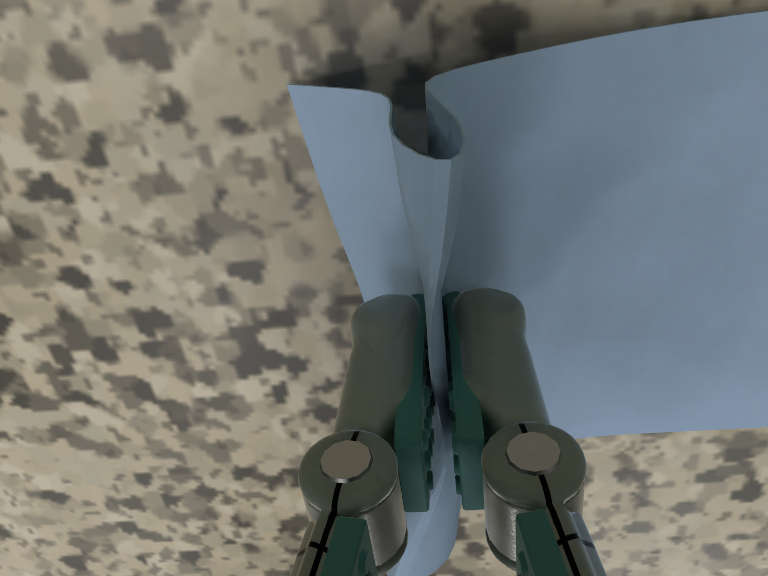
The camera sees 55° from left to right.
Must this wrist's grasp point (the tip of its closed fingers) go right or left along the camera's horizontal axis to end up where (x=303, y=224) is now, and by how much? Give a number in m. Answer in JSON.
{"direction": "left", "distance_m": 0.024}

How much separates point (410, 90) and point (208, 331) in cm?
6.6

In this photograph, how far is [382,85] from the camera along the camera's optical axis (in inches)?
4.74

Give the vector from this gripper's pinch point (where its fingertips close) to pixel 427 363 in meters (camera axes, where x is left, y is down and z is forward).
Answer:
(0.002, -0.001, -0.006)

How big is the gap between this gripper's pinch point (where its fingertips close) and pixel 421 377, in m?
0.013

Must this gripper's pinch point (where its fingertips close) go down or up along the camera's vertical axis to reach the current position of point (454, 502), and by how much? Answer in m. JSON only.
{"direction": "down", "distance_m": 0.026}

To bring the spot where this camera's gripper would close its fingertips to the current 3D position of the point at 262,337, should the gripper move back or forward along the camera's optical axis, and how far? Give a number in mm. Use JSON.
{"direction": "forward", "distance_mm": 33}

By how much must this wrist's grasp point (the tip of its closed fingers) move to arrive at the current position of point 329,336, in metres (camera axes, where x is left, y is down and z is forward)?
(0.020, -0.003, 0.032)

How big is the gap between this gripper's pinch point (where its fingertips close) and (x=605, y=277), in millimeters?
41

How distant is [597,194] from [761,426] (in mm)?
73

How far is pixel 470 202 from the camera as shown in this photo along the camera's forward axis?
0.392 ft

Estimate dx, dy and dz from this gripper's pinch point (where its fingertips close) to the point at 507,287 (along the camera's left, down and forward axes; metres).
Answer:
(-0.013, -0.013, 0.013)

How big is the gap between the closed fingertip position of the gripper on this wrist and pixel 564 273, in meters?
0.033

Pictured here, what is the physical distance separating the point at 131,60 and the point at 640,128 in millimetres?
84

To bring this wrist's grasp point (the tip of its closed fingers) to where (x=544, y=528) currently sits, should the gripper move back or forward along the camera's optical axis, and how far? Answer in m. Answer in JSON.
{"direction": "back", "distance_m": 0.036}

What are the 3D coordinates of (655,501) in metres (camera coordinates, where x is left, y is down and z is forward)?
(-0.065, 0.051, 0.176)

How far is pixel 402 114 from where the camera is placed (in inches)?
4.85

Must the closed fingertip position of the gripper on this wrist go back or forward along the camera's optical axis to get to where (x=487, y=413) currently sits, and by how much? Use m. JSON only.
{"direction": "back", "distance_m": 0.019}

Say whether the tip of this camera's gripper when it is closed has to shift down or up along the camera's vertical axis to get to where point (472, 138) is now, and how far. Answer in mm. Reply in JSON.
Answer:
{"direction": "up", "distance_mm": 36}

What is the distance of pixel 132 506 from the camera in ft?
0.610
